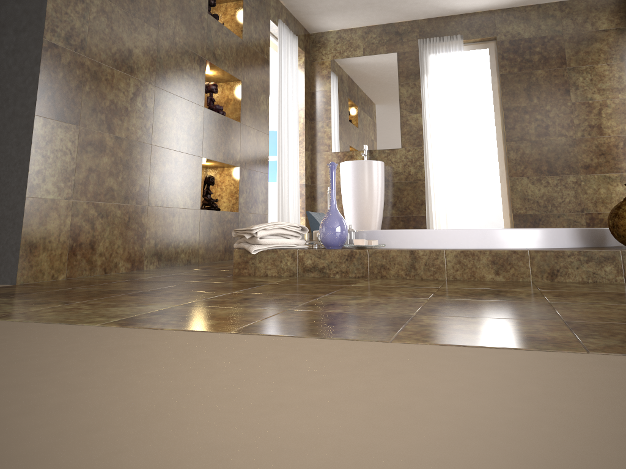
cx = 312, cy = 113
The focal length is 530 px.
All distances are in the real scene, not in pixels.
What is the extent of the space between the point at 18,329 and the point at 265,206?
3.48 metres

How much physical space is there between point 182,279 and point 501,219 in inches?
245

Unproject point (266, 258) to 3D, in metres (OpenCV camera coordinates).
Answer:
(-0.22, 0.69, 2.50)

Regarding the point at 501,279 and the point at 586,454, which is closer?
the point at 586,454

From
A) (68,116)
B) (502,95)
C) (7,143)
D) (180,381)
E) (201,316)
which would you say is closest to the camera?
(180,381)

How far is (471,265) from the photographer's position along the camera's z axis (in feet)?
7.25

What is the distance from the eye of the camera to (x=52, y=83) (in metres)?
2.43

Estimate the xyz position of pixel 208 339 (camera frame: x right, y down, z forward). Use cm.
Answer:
(-20, 44, 103)

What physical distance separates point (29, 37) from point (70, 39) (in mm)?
183

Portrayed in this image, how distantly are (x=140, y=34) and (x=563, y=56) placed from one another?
4.17 metres

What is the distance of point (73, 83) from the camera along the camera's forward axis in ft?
8.37

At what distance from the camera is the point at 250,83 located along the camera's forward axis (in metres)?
4.52

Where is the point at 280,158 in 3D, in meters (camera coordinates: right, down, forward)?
(-0.30, 0.42, 4.90)

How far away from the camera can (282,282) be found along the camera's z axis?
2.17 meters

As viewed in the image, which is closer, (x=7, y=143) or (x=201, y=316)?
(x=201, y=316)

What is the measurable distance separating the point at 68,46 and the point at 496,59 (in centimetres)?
441

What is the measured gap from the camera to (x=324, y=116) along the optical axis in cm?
598

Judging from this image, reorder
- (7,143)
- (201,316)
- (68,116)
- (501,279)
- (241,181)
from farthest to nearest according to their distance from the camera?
1. (241,181)
2. (68,116)
3. (7,143)
4. (501,279)
5. (201,316)

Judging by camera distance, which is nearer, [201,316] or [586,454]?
[586,454]

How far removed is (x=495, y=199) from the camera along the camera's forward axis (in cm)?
764

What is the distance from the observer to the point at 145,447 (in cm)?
51

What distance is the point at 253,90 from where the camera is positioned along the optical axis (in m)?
4.57

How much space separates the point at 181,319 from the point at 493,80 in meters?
4.93
